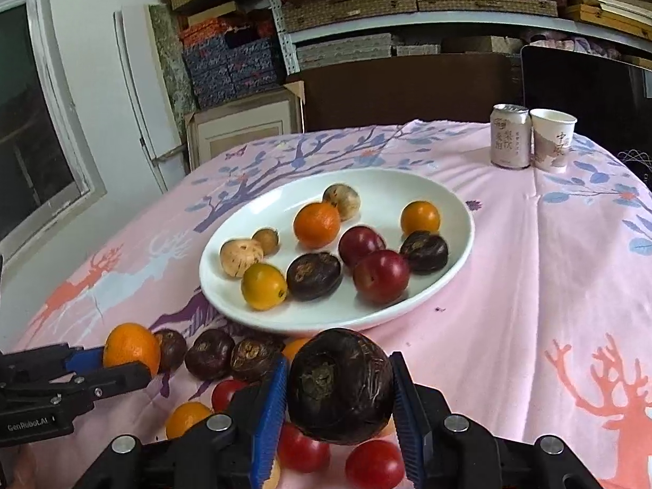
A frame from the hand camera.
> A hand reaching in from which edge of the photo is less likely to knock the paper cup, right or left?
left
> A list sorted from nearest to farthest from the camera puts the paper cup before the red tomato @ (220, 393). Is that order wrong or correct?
wrong
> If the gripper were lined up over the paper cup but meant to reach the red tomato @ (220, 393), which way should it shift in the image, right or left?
left
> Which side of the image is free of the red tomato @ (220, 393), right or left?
right
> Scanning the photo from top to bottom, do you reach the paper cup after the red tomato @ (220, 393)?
no
